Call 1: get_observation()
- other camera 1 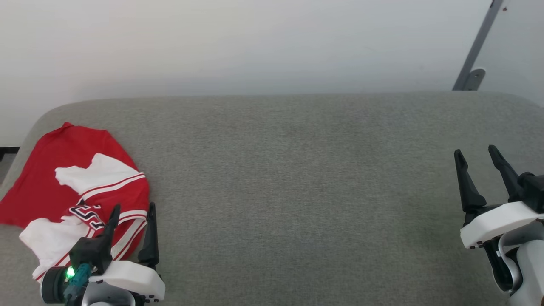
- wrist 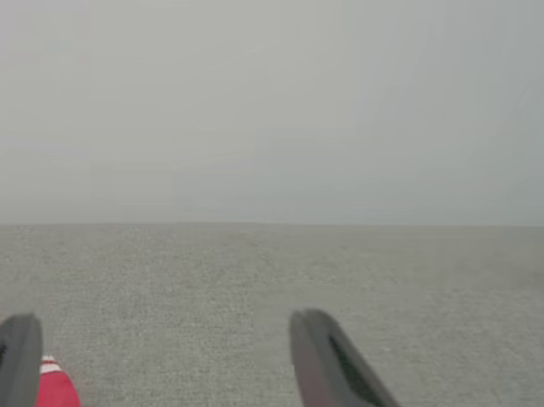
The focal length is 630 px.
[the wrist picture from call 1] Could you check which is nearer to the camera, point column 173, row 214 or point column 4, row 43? point column 4, row 43
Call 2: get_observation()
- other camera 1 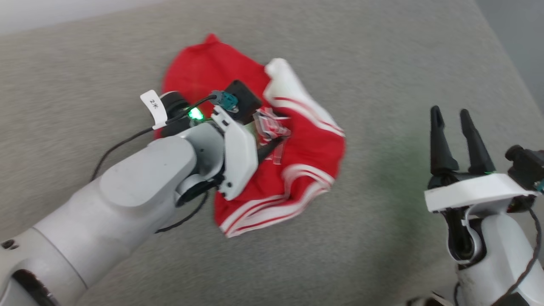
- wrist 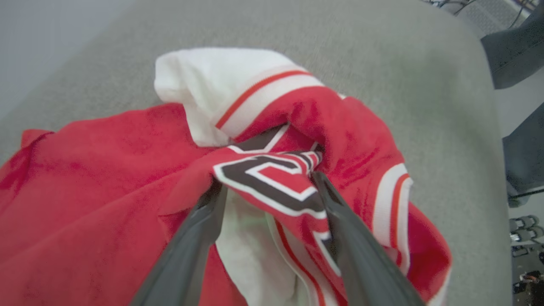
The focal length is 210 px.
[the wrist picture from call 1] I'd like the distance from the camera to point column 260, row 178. 63.6 centimetres
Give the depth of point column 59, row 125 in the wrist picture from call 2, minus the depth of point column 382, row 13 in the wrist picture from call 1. -40.3 centimetres
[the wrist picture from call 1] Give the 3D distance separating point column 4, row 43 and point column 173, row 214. 22.9 centimetres
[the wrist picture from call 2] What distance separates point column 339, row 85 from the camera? 20.0 centimetres
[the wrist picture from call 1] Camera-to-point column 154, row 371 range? 30.4 centimetres
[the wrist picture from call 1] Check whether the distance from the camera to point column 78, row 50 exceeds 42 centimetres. yes
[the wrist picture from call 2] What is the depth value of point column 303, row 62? 20.7 centimetres
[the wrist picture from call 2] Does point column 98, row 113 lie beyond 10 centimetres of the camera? yes
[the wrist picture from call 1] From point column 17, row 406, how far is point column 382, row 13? 54.6 centimetres
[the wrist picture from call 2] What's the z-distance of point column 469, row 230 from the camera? 16.0 centimetres
